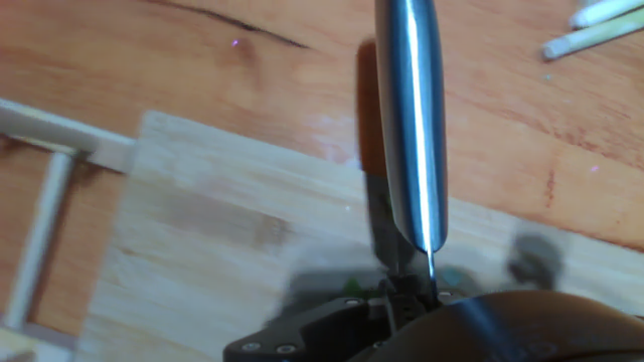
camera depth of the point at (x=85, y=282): 257 millimeters
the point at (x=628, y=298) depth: 227 millimeters
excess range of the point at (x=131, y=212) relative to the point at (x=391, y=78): 81 millimeters
